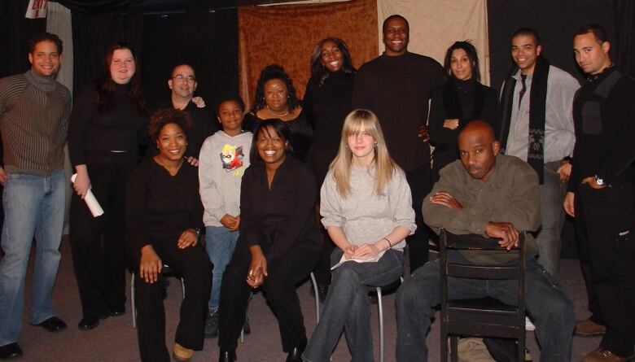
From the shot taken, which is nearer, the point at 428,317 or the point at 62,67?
the point at 428,317

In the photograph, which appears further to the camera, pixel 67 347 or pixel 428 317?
pixel 67 347

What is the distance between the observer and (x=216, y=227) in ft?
13.0

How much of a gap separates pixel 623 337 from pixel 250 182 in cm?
227

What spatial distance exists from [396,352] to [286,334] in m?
0.66

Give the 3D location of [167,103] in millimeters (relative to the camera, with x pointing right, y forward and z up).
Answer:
(-1056, 4258, 544)

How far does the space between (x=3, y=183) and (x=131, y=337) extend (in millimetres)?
1252

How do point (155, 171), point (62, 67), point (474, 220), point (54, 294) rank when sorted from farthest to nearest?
point (62, 67) > point (54, 294) > point (155, 171) > point (474, 220)

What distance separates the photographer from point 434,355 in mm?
3561

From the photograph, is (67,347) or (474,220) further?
(67,347)

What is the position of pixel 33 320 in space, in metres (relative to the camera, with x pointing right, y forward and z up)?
(-1.91, 4.08, -0.94)

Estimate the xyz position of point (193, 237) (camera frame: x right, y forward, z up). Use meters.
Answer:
(-0.75, 3.68, -0.35)

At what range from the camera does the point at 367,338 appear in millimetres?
3201

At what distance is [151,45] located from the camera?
22.2 feet

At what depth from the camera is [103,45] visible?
677cm

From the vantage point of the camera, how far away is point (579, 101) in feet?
11.5

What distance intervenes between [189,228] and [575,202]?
2.32 metres

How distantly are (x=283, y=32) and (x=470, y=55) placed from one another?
2655 millimetres

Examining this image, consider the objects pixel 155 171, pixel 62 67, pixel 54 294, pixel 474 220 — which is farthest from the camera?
pixel 62 67

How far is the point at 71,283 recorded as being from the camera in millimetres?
5133

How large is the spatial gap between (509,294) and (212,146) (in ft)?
6.81

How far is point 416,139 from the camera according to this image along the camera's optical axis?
4160 millimetres

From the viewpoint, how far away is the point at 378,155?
11.3ft
